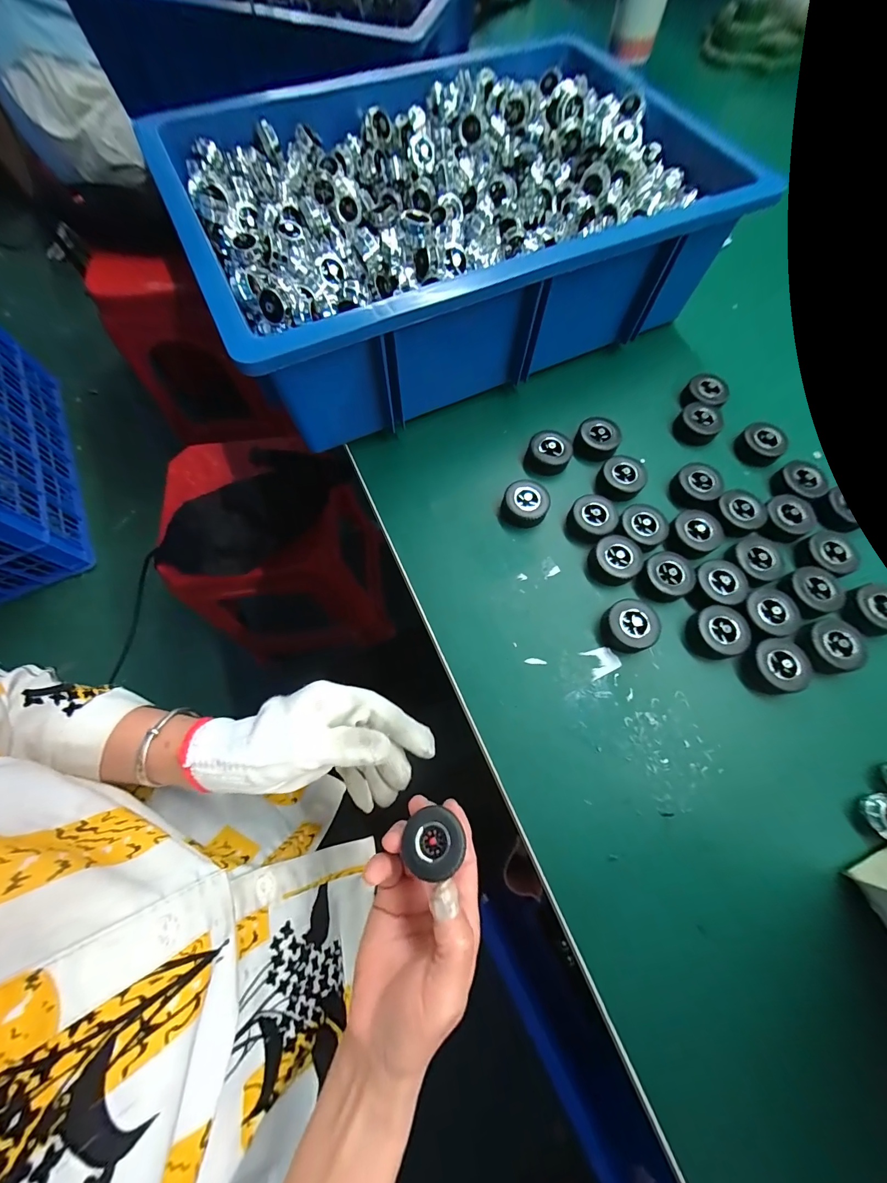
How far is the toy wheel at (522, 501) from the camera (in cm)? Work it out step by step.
Edges: (501, 504), (550, 504)
Actual size ≈ 4.2 cm
Size in the image = 550 - 501 = 49 px
Focal length ≈ 380 px
Depth = focal length * actual size / size in the image = 380 * 4.2 / 49 = 32.6 cm
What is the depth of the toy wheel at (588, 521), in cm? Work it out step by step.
Edges: (566, 519), (618, 518)
Actual size ≈ 4.4 cm
Size in the image = sqrt((618 - 566)^2 + (519 - 518)^2) = 52 px
Depth = focal length * actual size / size in the image = 380 * 4.4 / 52 = 32.2 cm
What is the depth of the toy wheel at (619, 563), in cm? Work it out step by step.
Edges: (587, 560), (643, 560)
Actual size ≈ 4.5 cm
Size in the image = 643 - 587 = 56 px
Depth = focal length * actual size / size in the image = 380 * 4.5 / 56 = 30.5 cm
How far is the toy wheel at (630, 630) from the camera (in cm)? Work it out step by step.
Edges: (599, 626), (660, 626)
Actual size ≈ 4.5 cm
Size in the image = 660 - 599 = 61 px
Depth = focal length * actual size / size in the image = 380 * 4.5 / 61 = 28.0 cm
